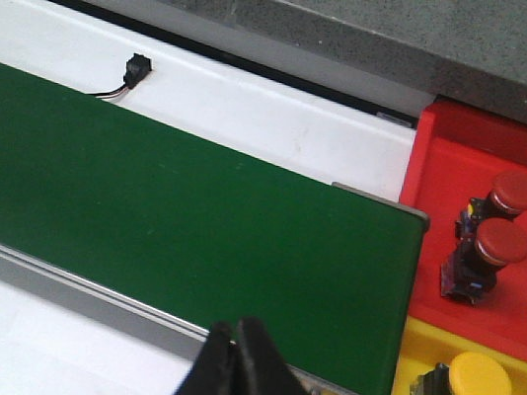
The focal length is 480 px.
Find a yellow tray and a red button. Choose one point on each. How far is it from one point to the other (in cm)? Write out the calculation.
Yellow tray: at (427, 345), depth ≈ 36.8 cm
Red button: at (502, 241), depth ≈ 35.6 cm
Gap in the image plane ≈ 9.3 cm
Depth gap = 36.8 - 35.6 = 1.2 cm
Distance = sqrt(gap in the image plane^2 + depth gap^2) = sqrt(9.3^2 + 1.2^2) = 9.4 cm
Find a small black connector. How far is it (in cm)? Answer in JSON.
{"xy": [138, 66], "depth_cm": 51.5}
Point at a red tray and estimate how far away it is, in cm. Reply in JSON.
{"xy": [465, 145], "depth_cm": 50.7}
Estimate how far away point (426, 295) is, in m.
0.411
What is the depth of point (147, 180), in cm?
36.9
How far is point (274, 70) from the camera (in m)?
0.542
